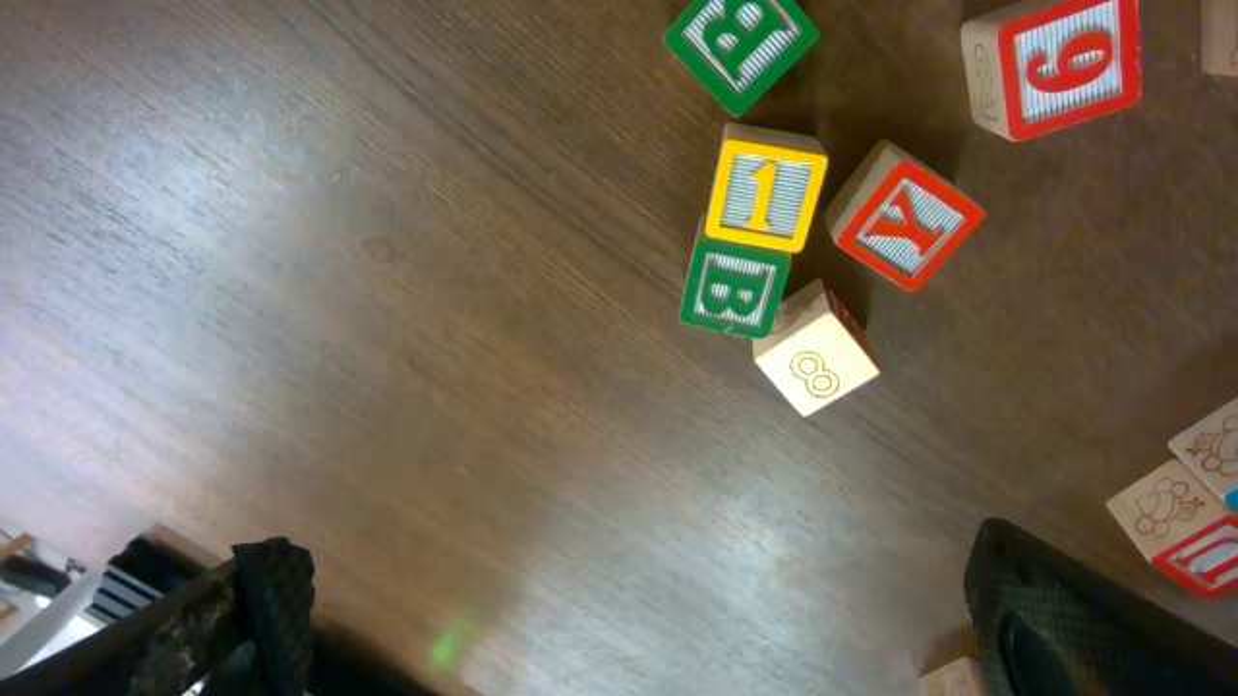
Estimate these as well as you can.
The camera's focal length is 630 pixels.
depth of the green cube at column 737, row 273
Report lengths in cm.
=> ~19.7 centimetres
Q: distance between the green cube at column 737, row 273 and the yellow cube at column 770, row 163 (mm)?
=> ~35 millimetres
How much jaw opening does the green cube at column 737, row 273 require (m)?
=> ~0.030 metres
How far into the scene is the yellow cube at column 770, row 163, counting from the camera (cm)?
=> ~17.9 centimetres
